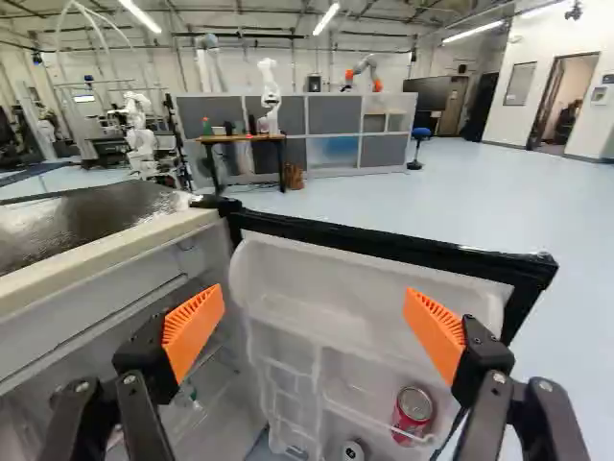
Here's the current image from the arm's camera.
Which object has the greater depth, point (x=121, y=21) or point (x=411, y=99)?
point (x=121, y=21)
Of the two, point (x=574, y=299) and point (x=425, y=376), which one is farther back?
point (x=574, y=299)
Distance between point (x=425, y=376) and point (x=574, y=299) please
1.71 metres
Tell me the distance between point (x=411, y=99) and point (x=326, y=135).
1.48 metres
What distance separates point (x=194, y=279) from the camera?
0.59 metres
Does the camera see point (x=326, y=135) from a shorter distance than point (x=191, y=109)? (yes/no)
no
